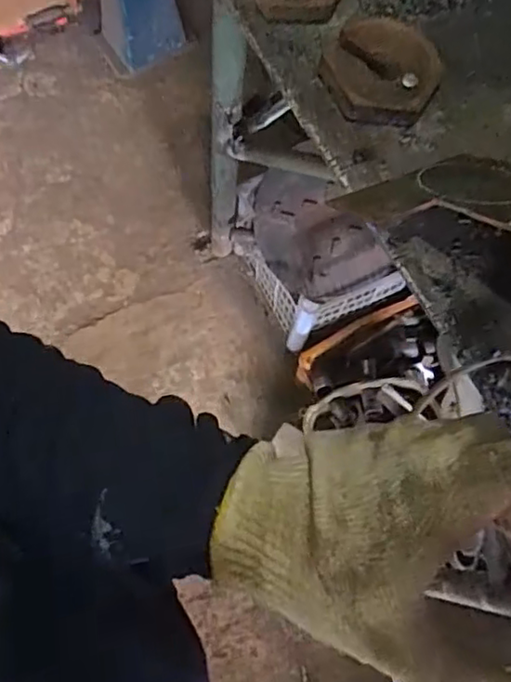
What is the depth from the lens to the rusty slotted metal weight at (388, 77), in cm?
55.4
